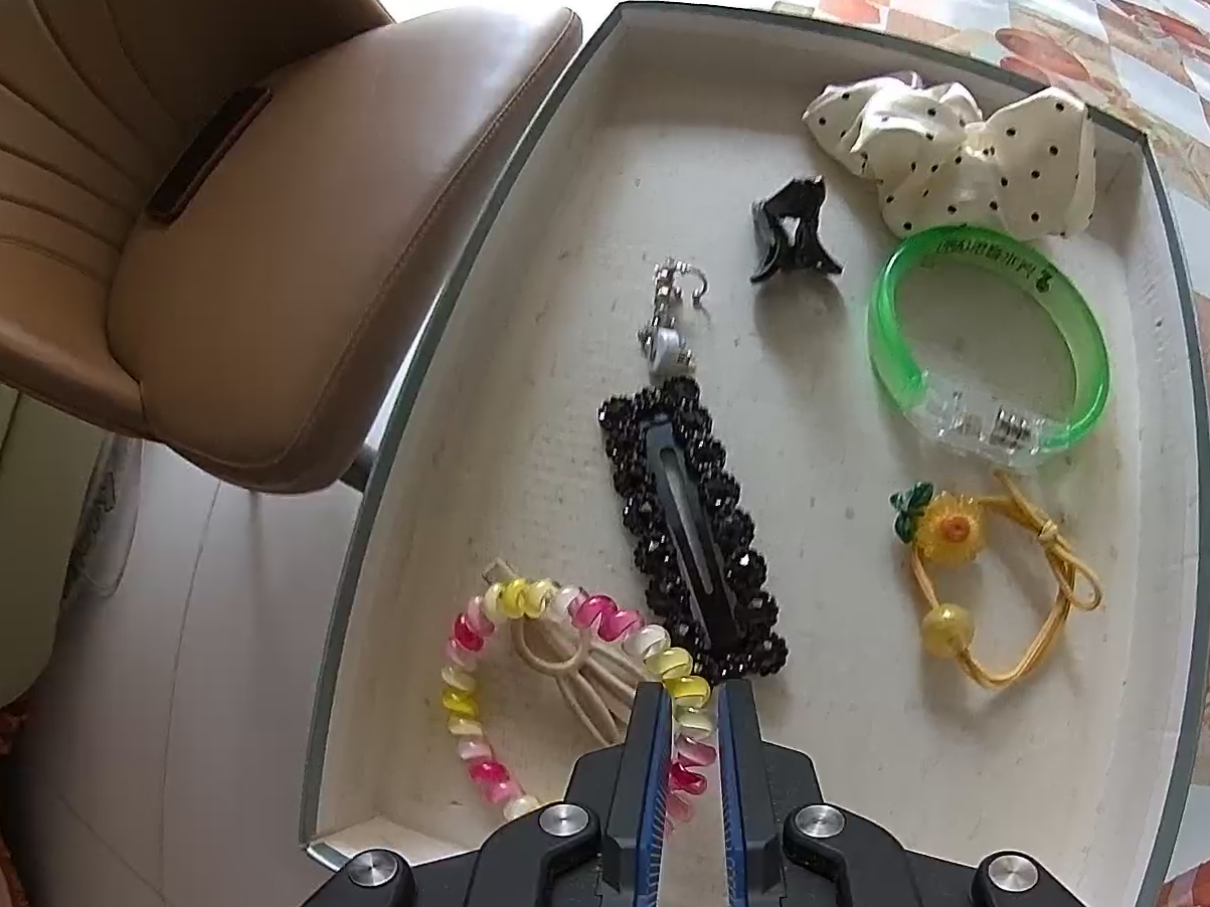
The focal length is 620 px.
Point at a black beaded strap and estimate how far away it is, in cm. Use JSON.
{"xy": [654, 431], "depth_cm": 15.7}
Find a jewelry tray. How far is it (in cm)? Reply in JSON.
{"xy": [671, 123], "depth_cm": 18.7}
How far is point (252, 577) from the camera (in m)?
0.75
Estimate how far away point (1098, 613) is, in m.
0.15
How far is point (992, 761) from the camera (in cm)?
14.5
